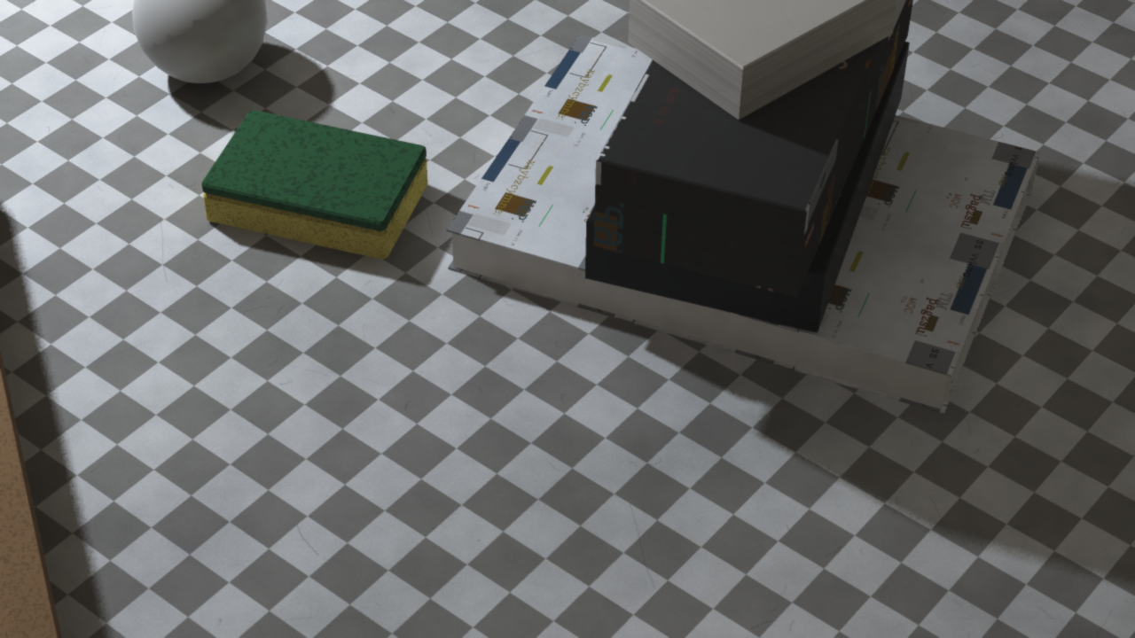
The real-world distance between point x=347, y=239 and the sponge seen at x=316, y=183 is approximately 3 centimetres.
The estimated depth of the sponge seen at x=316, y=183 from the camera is 100 centimetres.
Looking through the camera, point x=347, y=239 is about 100 centimetres away.
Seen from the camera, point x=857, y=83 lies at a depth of 92 centimetres.
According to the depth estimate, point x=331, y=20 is 113 centimetres from the camera.
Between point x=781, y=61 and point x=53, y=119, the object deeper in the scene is point x=53, y=119.
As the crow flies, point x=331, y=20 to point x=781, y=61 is 32 centimetres.
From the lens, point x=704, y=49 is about 90 centimetres away.
